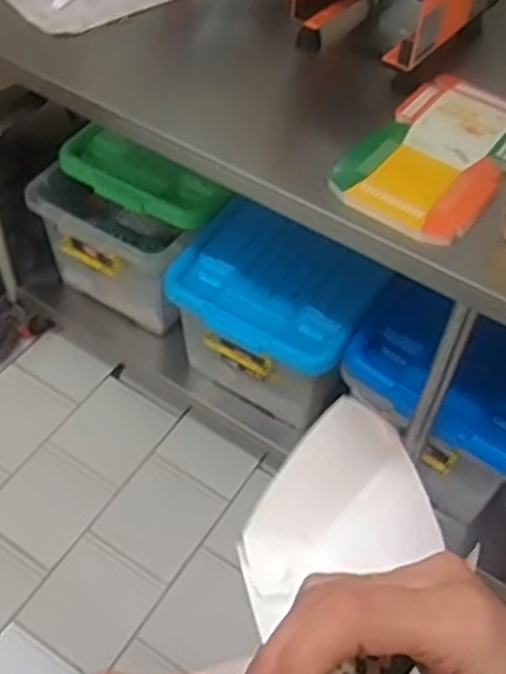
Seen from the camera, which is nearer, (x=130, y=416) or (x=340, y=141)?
(x=340, y=141)

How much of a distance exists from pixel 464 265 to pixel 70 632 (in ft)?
3.346

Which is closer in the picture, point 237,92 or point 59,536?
point 237,92

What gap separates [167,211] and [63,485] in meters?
0.606

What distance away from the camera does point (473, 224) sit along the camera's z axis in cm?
90.1

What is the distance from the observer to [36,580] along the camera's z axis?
4.984ft

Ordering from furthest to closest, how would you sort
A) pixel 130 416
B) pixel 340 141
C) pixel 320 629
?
pixel 130 416, pixel 340 141, pixel 320 629

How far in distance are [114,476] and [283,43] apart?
3.042ft

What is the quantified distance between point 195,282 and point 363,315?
0.309m

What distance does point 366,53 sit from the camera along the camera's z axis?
1166 millimetres

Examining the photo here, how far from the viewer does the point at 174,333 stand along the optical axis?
5.247ft

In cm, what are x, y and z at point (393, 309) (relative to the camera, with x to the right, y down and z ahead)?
(23.8, -4.8, 130.9)

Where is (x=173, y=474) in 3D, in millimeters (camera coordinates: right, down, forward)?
(-164, 282, 1657)

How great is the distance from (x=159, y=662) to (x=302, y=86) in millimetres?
1024

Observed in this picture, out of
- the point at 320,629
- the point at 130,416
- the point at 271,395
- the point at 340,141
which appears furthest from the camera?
the point at 130,416

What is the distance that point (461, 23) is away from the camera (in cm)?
110.6

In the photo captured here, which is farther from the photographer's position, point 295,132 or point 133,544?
point 133,544

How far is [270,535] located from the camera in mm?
456

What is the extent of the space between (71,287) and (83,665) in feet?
2.454

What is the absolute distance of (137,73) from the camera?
3.991 ft

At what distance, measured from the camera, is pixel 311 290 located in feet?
4.504

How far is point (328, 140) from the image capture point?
1.156 meters

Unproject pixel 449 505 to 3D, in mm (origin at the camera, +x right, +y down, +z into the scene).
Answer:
(357, 303, 1428)
